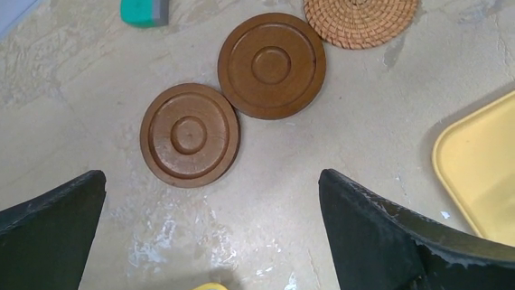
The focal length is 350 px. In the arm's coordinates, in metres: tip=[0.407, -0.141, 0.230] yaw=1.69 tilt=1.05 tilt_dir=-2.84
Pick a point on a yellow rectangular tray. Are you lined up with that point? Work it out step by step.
Yellow rectangular tray: at (473, 152)
Where the gripper would land if lowered straight down: (281, 182)
Gap right in the image ~ 0.169 m
Gap up in the image ~ 0.025 m
Image right, in the arm's axes = (cos(yaw), sin(yaw)) = (cos(1.69), sin(1.69)) = (-0.119, 0.993)
Image up, in the arm's axes = (-sin(yaw), cos(yaw)) = (-0.993, -0.119)
Move = gap right * image right + gap up * image up = 0.169 * (-0.119, 0.993) + 0.025 * (-0.993, -0.119) = (-0.045, 0.165) m
Goal = tip + move = (0.407, -0.141) + (-0.045, 0.165) = (0.362, 0.024) m
Distance to move = sqrt((-0.045)**2 + 0.165**2) = 0.171 m
Lined up (within 0.02 m)? 0.171 >= 0.02, so no
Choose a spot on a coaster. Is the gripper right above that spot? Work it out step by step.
Coaster: at (273, 59)
Where the gripper would land if lowered straight down: (281, 182)
Gap right in the image ~ -0.003 m
Gap up in the image ~ 0.123 m
Image right, in the arm's axes = (cos(yaw), sin(yaw)) = (cos(1.69), sin(1.69)) = (-0.119, 0.993)
Image up, in the arm's axes = (-sin(yaw), cos(yaw)) = (-0.993, -0.119)
Move = gap right * image right + gap up * image up = -0.003 * (-0.119, 0.993) + 0.123 * (-0.993, -0.119) = (-0.122, -0.018) m
Goal = tip + move = (0.407, -0.141) + (-0.122, -0.018) = (0.285, -0.159) m
Distance to move = sqrt((-0.122)**2 + (-0.018)**2) = 0.123 m
Lined up (within 0.02 m)? 0.123 >= 0.02, so no
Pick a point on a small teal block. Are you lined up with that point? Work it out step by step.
Small teal block: at (145, 7)
Where the gripper would land if lowered straight down: (281, 182)
Gap right in the image ~ -0.141 m
Gap up in the image ~ 0.189 m
Image right, in the arm's axes = (cos(yaw), sin(yaw)) = (cos(1.69), sin(1.69)) = (-0.119, 0.993)
Image up, in the arm's axes = (-sin(yaw), cos(yaw)) = (-0.993, -0.119)
Move = gap right * image right + gap up * image up = -0.141 * (-0.119, 0.993) + 0.189 * (-0.993, -0.119) = (-0.171, -0.163) m
Goal = tip + move = (0.407, -0.141) + (-0.171, -0.163) = (0.236, -0.304) m
Distance to move = sqrt((-0.171)**2 + (-0.163)**2) = 0.236 m
Lined up (within 0.02 m)? 0.236 >= 0.02, so no
